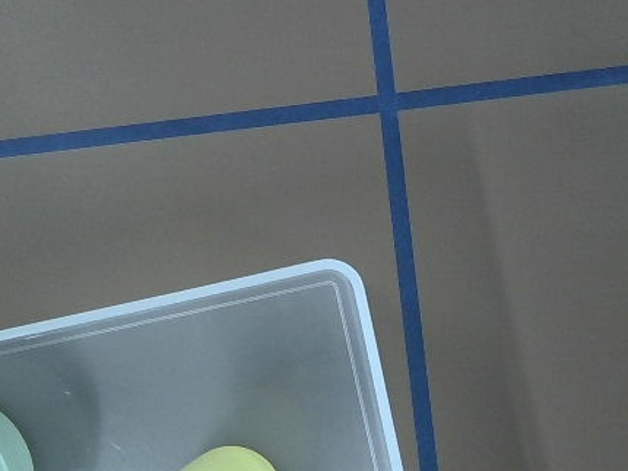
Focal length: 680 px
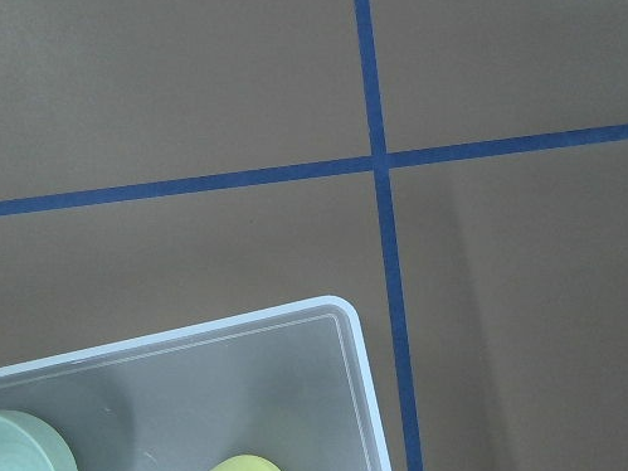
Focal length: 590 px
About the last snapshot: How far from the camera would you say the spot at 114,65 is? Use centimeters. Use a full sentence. The z-distance from the camera to the spot at 114,65 is 39.9 centimetres.
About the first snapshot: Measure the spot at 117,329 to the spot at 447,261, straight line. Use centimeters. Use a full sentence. A string stretched from the spot at 117,329 to the spot at 447,261 would measure 18.8 centimetres.
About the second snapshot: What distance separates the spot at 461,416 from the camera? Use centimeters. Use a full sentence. As far as I can tell, the spot at 461,416 is 36.8 centimetres from the camera.
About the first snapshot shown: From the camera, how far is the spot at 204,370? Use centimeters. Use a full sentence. Along the camera's viewing axis, the spot at 204,370 is 38.2 centimetres out.
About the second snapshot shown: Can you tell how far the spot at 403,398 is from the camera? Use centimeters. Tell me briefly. The spot at 403,398 sits 37.2 centimetres from the camera.
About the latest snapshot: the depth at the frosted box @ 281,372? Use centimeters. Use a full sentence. The image puts the frosted box @ 281,372 at a depth of 37.8 centimetres.
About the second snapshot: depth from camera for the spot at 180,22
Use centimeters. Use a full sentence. The z-distance from the camera to the spot at 180,22 is 39.7 centimetres.
